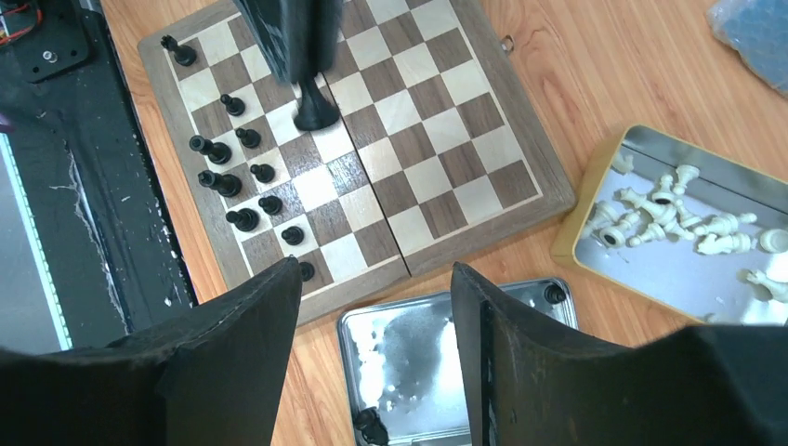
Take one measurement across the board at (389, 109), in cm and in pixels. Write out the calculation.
Real size ~ 28.6 cm
Edges: (190, 191), (507, 61)
Size in the image = sqrt((507 - 190)**2 + (191 - 61)**2) = 343 px
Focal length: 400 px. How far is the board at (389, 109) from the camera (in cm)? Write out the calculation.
Distance = focal length * real size / size in the image = 400 * 28.6 / 343 = 33.4 cm
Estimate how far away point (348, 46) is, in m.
0.335
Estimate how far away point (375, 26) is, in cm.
33.5
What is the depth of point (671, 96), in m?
0.335
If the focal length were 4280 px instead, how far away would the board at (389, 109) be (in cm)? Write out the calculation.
Distance = focal length * real size / size in the image = 4280 * 28.6 / 343 = 356.9 cm
